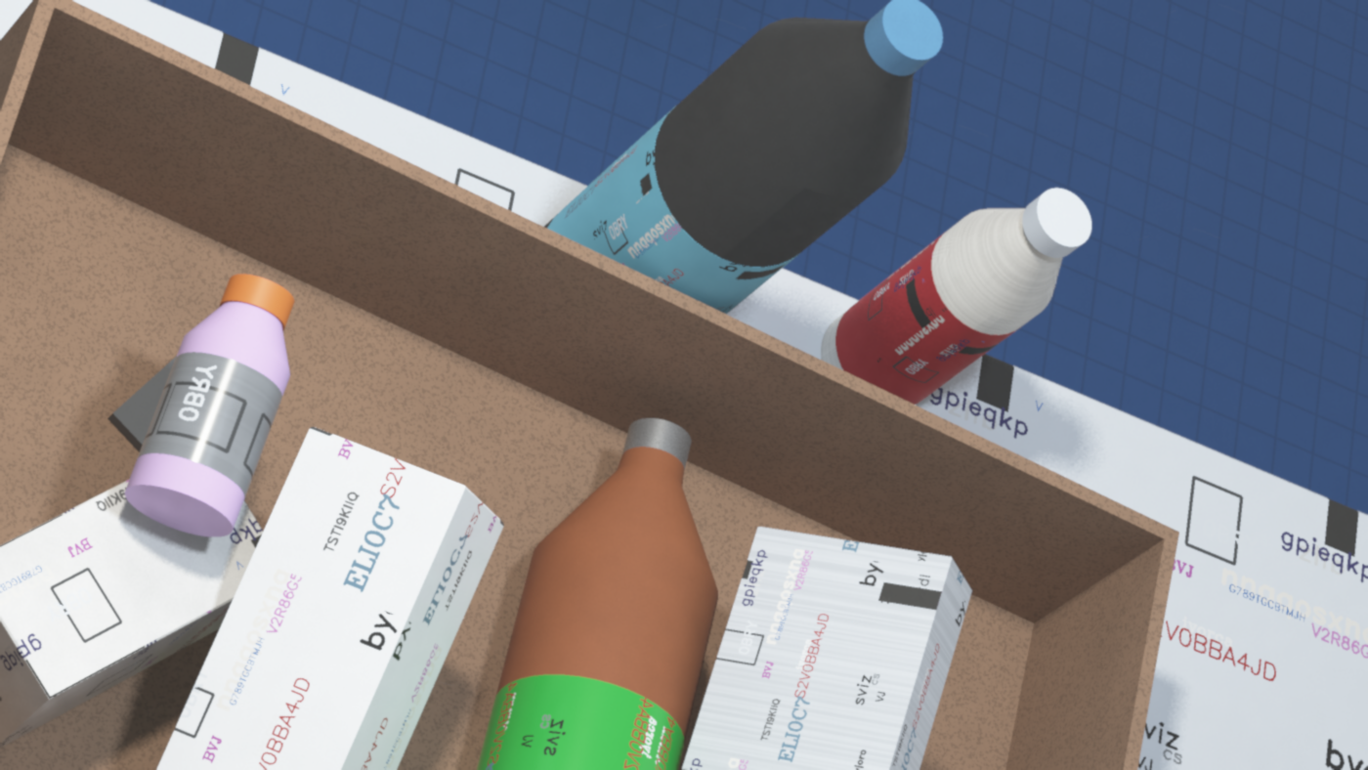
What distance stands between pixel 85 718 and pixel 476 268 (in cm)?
27.9

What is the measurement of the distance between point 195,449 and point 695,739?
0.895 feet

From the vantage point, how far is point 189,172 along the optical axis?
2183mm

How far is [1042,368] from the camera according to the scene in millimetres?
3651

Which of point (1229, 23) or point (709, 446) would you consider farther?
point (1229, 23)

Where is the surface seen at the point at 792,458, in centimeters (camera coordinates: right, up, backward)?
(5.2, -3.5, -228.5)

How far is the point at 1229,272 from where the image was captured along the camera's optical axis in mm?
3781

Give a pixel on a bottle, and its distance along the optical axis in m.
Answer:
(958, 296), 2.276 m

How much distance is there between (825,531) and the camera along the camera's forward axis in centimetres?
233.1

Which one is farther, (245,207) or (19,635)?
(245,207)

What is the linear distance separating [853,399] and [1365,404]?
163.3cm

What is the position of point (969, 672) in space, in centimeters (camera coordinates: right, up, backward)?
(13.9, -14.0, -233.9)

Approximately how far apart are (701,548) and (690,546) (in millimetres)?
13

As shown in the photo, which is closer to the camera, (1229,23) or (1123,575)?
(1123,575)

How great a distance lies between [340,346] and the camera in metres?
2.238

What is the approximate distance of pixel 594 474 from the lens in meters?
2.279

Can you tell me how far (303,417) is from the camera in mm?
2213

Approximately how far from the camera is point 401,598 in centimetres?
202.7
